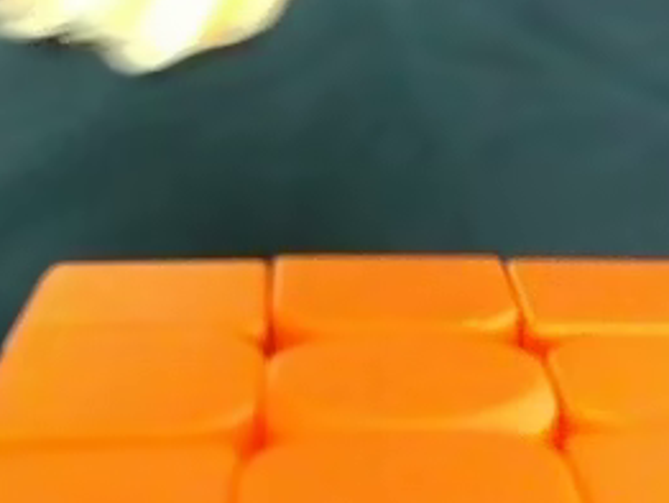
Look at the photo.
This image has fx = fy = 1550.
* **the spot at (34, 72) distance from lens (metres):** 0.24
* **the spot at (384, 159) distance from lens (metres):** 0.27
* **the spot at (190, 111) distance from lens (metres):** 0.25
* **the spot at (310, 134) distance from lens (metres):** 0.26
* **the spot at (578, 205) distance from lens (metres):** 0.29
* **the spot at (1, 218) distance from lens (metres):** 0.24
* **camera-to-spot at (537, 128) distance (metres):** 0.29
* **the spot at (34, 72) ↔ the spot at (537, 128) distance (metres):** 0.09
